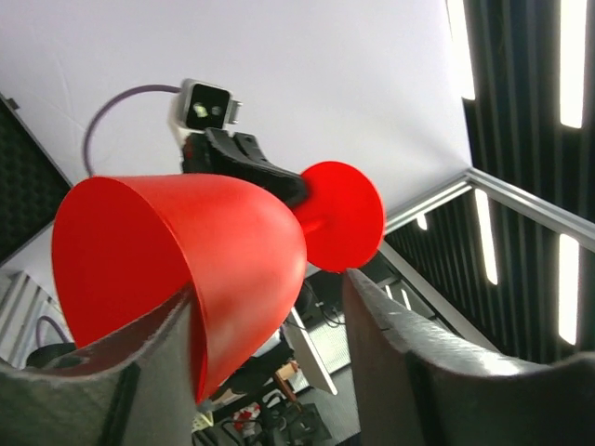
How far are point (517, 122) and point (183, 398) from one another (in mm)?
2497

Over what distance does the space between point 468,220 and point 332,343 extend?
220.3 centimetres

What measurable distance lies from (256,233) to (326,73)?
64.3 cm

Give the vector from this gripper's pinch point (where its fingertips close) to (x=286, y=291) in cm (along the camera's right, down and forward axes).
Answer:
(0.2, 0.9, 1.6)

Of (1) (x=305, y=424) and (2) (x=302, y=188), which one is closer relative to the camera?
(2) (x=302, y=188)

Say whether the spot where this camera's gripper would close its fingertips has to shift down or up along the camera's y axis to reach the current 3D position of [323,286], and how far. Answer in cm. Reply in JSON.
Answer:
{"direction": "down", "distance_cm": 16.1}

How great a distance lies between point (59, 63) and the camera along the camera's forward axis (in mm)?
595

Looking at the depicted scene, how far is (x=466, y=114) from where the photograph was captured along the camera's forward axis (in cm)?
255.0

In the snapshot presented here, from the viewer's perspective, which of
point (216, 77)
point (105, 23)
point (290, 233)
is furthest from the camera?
point (216, 77)

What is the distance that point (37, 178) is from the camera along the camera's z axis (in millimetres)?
586

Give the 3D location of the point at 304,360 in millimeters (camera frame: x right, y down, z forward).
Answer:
(19, 397, 1160)

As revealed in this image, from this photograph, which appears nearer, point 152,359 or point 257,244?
point 152,359

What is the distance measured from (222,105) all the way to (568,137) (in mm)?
2110

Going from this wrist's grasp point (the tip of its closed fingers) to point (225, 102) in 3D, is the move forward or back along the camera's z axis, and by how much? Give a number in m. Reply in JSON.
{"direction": "forward", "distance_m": 0.223}

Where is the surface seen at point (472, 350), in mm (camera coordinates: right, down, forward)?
(32, 24, 75)

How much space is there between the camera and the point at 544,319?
2.831 m

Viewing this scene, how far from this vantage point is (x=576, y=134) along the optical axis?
1898 millimetres

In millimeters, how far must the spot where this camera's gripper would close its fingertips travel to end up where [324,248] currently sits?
122

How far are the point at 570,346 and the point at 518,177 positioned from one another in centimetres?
118.0

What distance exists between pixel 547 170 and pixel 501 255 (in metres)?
0.991

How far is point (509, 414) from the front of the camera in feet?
0.148

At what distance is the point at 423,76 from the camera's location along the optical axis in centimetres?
79.1

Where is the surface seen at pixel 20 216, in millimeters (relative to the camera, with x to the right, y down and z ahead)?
(-400, -10, 562)

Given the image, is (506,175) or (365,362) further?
(506,175)

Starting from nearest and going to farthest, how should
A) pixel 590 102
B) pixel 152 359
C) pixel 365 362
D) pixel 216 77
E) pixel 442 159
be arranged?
pixel 152 359 → pixel 365 362 → pixel 216 77 → pixel 442 159 → pixel 590 102

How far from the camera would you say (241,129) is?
0.731 m

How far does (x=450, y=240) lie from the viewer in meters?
3.600
